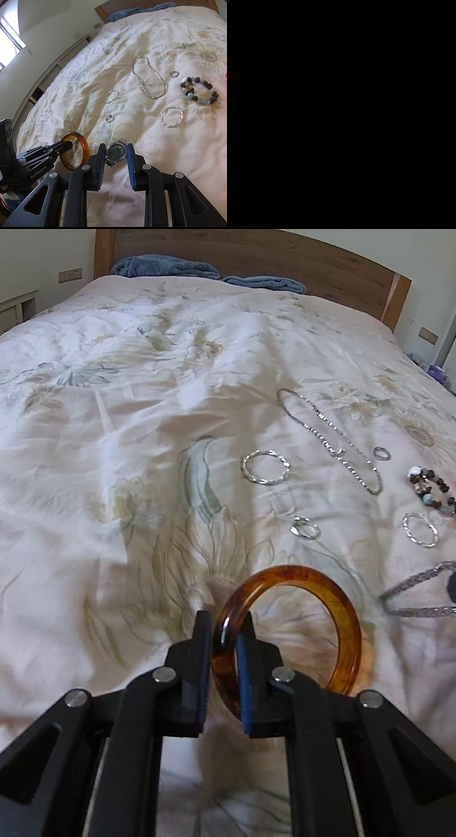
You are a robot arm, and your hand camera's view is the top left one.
What distance separates the green-faced watch at pixel (116, 152) from the camera?
(A) 11.4 centimetres
(B) 3.1 centimetres
(C) 5.9 centimetres
(D) 1.6 centimetres
A
Who is nearer to the camera, pixel (37, 91) or pixel (88, 153)?
(A) pixel (88, 153)
(B) pixel (37, 91)
A
Report the depth value at pixel (194, 94).
(A) 26.2 centimetres
(B) 47.6 centimetres
(C) 14.4 centimetres
C
